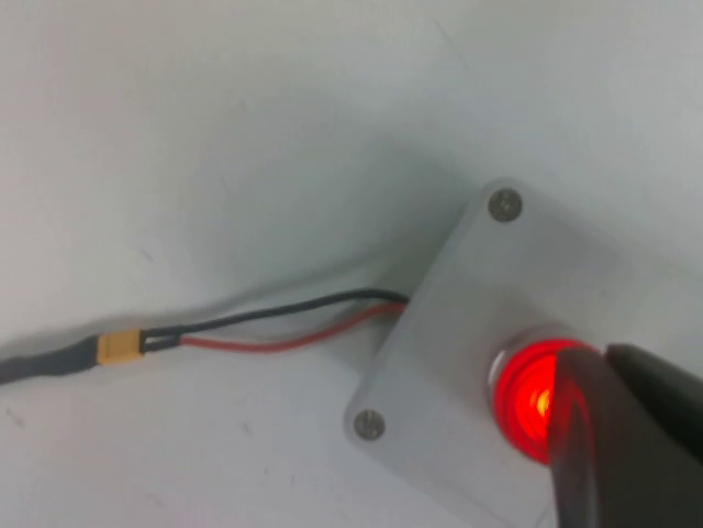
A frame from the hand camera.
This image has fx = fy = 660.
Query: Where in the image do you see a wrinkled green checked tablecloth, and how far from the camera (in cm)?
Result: I can't answer that: there isn't a wrinkled green checked tablecloth in the photo.
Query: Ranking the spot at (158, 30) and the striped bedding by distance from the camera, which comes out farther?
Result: I can't see the striped bedding here.
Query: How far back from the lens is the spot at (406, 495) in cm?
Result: 22.7 cm
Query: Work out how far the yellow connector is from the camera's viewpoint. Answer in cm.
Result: 23.4 cm
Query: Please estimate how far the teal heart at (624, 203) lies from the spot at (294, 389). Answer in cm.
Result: No teal heart in view, so I can't say.
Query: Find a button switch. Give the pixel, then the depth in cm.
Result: (526, 400), 13.6 cm
